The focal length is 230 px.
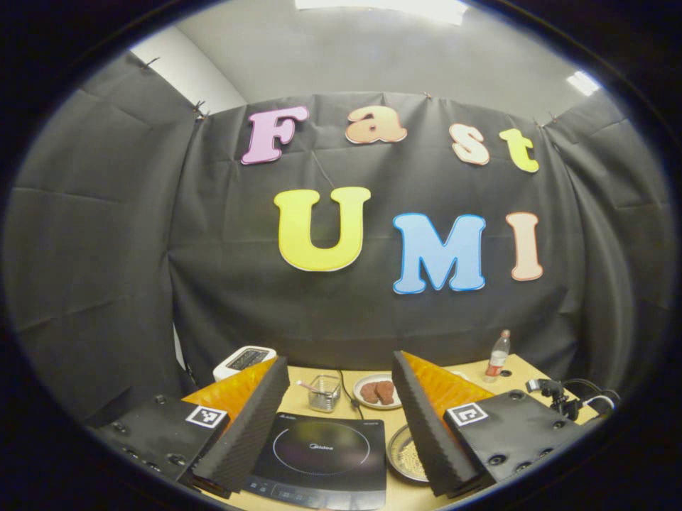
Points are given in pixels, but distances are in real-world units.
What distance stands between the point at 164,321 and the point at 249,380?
3.138ft

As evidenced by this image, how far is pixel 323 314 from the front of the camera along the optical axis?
2.766 feet

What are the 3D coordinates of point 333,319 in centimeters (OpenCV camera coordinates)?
(-2.8, 27.8, 84.2)

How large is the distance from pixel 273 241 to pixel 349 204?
33.1cm

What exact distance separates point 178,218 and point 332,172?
73.2cm

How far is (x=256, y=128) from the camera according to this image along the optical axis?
87.1 cm

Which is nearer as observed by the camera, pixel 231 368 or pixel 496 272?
pixel 231 368

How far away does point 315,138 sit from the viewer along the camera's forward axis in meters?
0.86

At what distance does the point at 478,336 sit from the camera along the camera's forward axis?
77.8 centimetres

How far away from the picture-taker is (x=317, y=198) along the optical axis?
0.84 metres

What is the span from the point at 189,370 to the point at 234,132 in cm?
141.7

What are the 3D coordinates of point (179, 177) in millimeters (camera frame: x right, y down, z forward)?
(-789, -445, 842)

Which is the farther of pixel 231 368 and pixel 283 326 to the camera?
pixel 283 326

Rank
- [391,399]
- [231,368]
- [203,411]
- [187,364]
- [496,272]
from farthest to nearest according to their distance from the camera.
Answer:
[187,364] → [496,272] → [391,399] → [231,368] → [203,411]

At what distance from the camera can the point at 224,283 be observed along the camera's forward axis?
0.84 meters

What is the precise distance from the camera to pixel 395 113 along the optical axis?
829mm

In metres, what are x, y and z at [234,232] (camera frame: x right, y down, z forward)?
(-0.436, -0.109, 0.850)

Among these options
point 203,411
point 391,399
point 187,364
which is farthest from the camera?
point 187,364

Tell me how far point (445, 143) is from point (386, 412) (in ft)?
3.97

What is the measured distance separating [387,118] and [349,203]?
51.8 centimetres

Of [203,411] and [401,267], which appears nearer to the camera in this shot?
[203,411]

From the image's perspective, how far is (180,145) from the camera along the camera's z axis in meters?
0.80

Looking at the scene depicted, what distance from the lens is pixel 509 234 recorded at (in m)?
0.78
